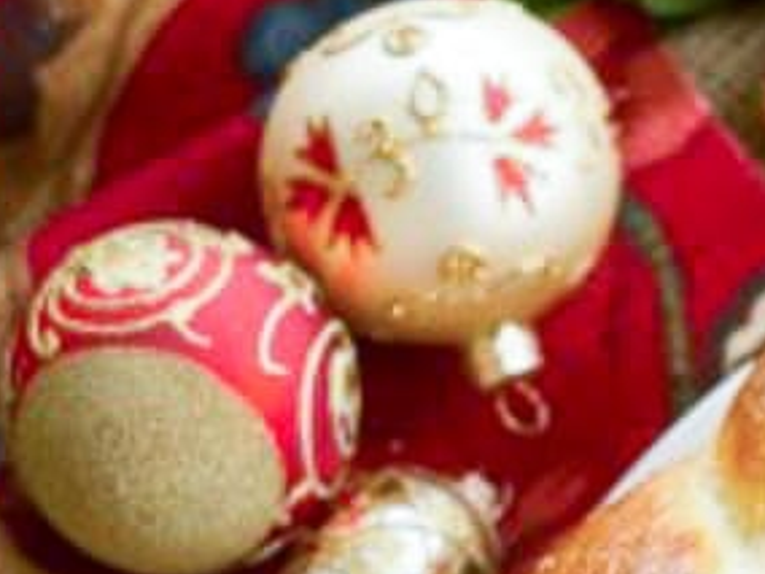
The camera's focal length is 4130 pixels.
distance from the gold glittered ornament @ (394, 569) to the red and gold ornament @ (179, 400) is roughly 0.047m
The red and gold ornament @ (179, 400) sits 0.705m from the camera.
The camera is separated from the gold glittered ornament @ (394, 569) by 0.711m.
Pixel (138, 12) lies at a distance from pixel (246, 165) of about 0.040m.
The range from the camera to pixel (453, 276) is 0.716m.
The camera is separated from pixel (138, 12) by 0.775m.
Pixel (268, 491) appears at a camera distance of 0.713m.
